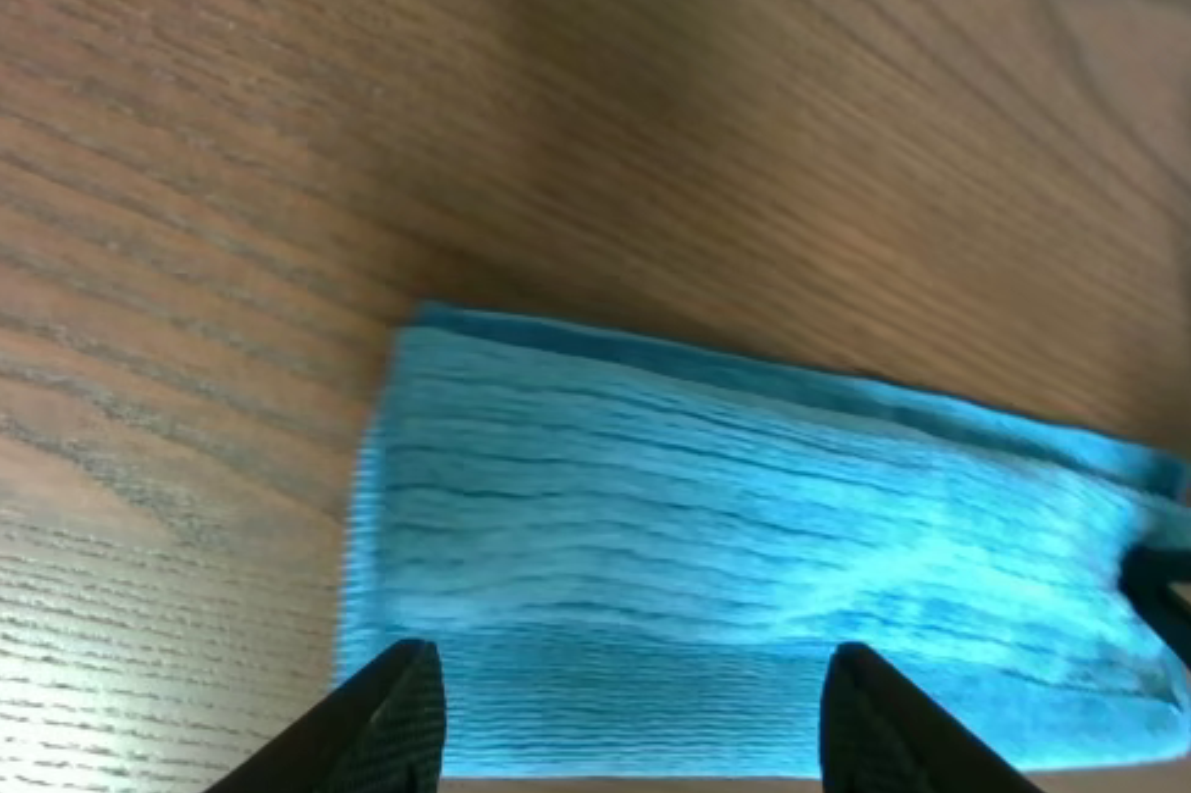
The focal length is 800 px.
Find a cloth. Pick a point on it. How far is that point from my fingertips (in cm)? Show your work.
Where the fingertips would meet: at (617, 682), depth: about 9.5 cm
Cloth: at (660, 513), depth: about 21.2 cm
Ahead = object depth - fingertip depth = 21.2 - 9.5 = 11.7 cm
Right of the fingertips: about 1.0 cm
Down from the fingertips: about -0.4 cm
Straight-line distance = sqrt(ahead^2 + right^2 + down^2) = sqrt(11.7^2 + 1.0^2 + (-0.4)^2) = 11.7 cm
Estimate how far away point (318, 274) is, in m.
0.19
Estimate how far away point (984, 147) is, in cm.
27.0
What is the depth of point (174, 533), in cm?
17.7
